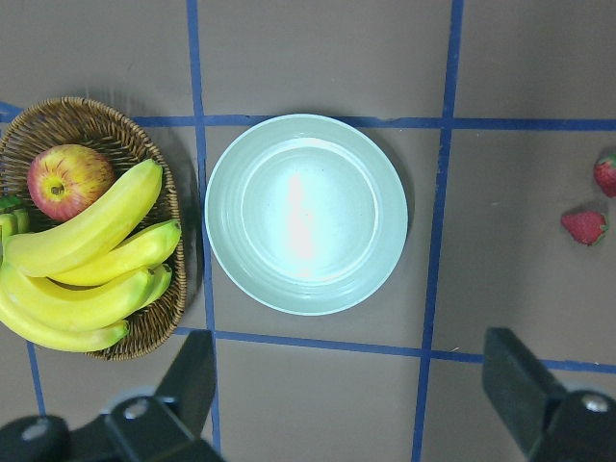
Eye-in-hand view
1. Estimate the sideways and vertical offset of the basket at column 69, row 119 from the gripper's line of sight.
Left: 262 mm; up: 86 mm
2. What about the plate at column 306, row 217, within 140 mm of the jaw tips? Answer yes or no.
No
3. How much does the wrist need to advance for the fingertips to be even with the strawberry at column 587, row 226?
~240 mm
